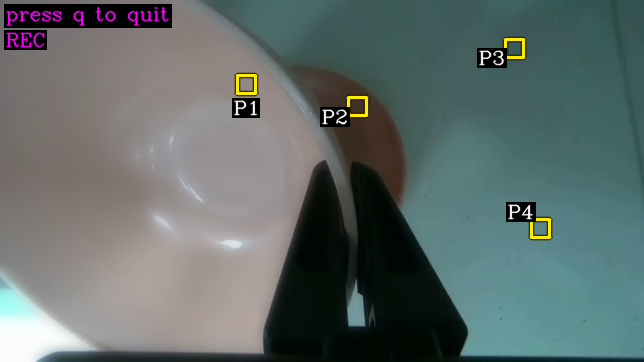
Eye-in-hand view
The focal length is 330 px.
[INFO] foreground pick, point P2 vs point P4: point P4
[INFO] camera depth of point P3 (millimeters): 246
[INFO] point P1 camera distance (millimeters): 133
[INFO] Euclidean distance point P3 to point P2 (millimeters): 127
